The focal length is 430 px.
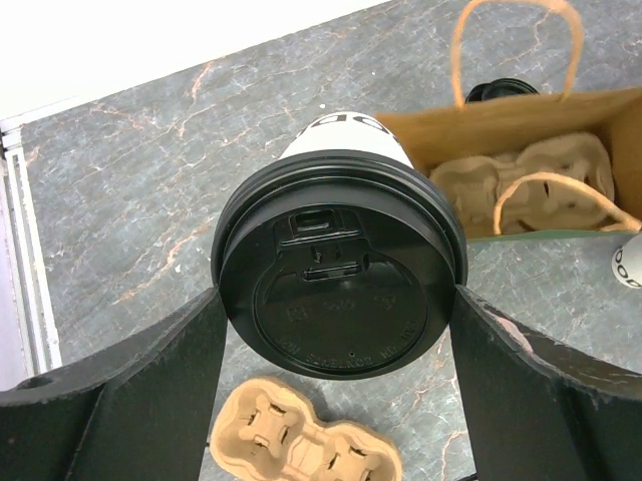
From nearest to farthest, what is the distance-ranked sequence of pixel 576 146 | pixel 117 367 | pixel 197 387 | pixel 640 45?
1. pixel 117 367
2. pixel 197 387
3. pixel 576 146
4. pixel 640 45

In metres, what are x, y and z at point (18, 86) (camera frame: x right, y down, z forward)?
(-0.463, -0.236, 0.685)

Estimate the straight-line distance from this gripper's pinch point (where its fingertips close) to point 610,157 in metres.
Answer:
0.342

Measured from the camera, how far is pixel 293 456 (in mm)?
475

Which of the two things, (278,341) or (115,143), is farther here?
(115,143)

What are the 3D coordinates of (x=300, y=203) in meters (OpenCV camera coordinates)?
(-0.006, -0.010, 0.121)

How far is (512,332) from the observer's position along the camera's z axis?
3.85 inches

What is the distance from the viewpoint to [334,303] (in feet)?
0.451

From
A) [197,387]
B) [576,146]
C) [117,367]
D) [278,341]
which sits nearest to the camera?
[117,367]

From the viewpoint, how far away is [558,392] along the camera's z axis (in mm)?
70

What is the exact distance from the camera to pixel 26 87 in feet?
2.261

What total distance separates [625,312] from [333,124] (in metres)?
0.558

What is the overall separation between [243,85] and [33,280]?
1.387ft

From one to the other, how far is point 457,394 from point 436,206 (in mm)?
483

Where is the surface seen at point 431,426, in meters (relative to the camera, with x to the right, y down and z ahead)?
(0.140, 0.234, 0.537)

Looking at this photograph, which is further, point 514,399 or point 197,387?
point 197,387

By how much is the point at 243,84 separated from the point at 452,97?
331mm

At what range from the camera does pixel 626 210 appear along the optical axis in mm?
357

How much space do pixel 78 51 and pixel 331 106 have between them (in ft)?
1.259

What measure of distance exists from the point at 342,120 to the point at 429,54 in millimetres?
571

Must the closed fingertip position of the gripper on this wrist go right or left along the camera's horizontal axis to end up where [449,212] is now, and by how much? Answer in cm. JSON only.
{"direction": "right", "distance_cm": 3.5}

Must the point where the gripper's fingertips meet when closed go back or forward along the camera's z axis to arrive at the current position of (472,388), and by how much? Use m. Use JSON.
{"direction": "back", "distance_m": 0.033}

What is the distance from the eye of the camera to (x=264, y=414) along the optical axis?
52.7 cm

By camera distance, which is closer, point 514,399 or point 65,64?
point 514,399

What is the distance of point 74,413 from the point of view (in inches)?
2.51

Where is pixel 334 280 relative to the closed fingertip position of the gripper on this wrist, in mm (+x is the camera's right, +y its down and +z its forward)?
(-2, -7, -16)

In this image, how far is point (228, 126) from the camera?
68.0cm
